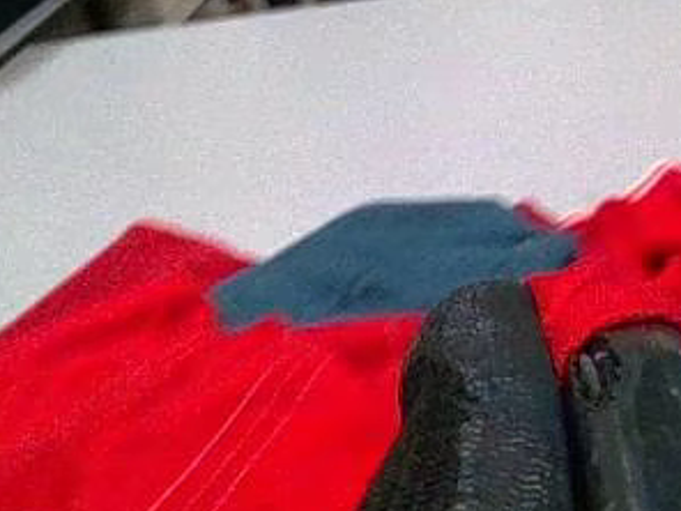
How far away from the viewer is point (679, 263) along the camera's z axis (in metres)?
0.327

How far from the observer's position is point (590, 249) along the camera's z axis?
352 mm

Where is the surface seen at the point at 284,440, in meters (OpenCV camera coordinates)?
(-0.015, 0.052, 0.266)

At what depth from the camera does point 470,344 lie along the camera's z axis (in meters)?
0.075

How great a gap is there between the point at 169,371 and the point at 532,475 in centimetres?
27.7

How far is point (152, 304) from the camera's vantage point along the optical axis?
1.372 feet

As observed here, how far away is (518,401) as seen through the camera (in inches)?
2.69

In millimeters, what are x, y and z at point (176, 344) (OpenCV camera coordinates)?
(-61, 34, 365)

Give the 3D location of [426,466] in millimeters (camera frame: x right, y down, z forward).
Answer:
(6, 15, 65)

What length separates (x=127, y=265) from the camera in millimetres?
525

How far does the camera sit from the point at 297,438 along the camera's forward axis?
0.264 m

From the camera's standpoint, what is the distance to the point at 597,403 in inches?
2.75

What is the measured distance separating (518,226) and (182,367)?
0.576 feet

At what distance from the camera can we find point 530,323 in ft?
0.260
